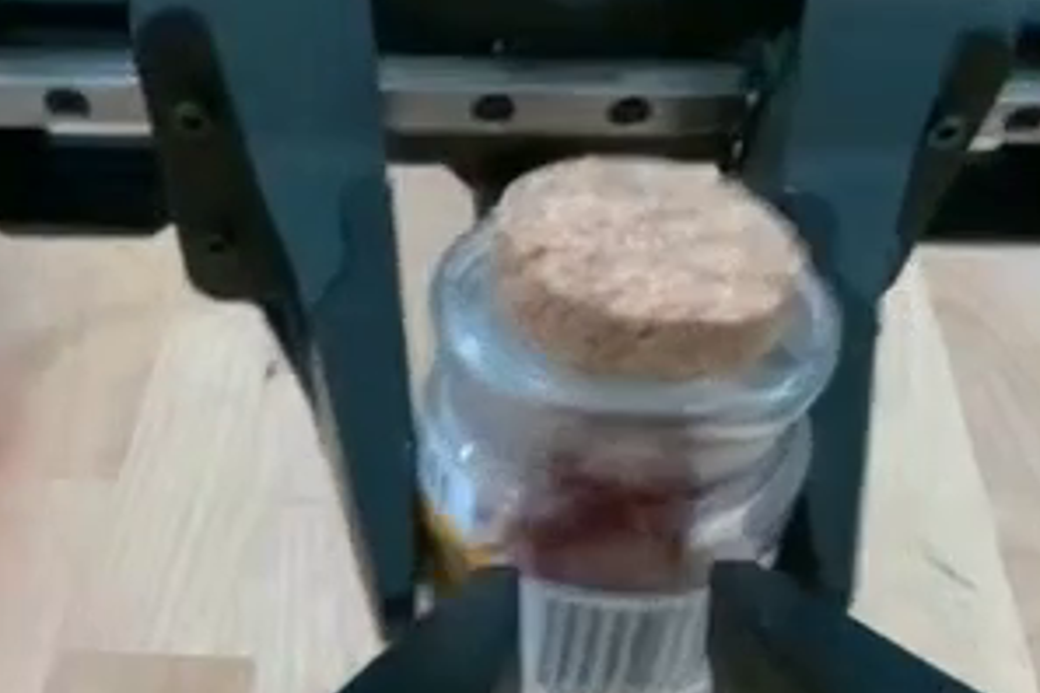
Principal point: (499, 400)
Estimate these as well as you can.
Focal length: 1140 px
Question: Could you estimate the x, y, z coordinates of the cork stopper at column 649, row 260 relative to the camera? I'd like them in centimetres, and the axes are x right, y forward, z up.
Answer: (1.3, 10.1, 1.2)

